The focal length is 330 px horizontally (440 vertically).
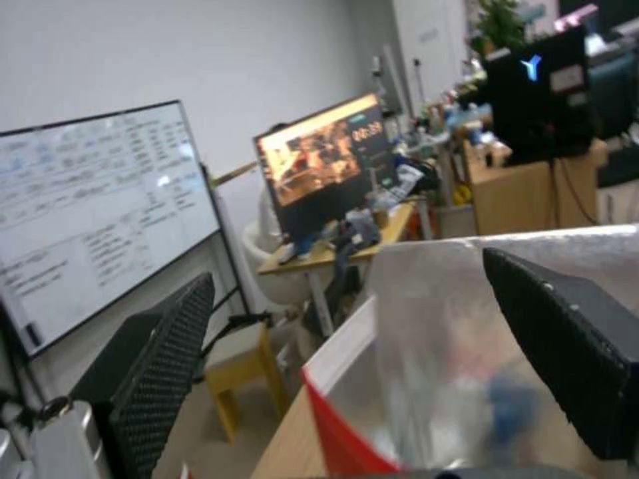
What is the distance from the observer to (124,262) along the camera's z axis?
2.12m

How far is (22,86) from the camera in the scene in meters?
1.82

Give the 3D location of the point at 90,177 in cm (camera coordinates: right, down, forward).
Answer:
(-140.1, -29.5, 198.0)

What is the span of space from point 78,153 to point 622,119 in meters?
3.50

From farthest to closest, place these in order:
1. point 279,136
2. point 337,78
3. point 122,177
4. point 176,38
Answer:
point 337,78 → point 176,38 → point 122,177 → point 279,136

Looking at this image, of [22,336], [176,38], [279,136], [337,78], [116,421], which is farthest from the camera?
[337,78]

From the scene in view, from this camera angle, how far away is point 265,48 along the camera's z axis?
3.46 metres

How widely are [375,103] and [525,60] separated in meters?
0.64

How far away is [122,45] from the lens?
227.7cm

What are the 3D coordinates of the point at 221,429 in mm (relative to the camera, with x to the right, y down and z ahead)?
(-604, 889, 2035)

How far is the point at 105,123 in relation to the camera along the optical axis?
208.0 centimetres

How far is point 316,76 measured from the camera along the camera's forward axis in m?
4.16

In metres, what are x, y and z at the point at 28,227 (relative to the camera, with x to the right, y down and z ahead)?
(-1.539, -0.055, 1.711)

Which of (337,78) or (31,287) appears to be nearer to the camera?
(31,287)

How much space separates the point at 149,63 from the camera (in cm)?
242.5

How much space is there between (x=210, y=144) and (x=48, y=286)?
1.42 metres

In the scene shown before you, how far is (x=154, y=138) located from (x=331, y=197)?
1.65 meters

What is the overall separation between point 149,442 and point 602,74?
3.06 m

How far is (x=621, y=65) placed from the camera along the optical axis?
216.6 centimetres

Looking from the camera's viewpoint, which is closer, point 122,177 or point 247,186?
point 122,177

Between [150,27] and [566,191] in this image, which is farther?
[150,27]

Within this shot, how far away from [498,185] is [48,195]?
92.87 inches

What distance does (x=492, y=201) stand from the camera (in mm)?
1505
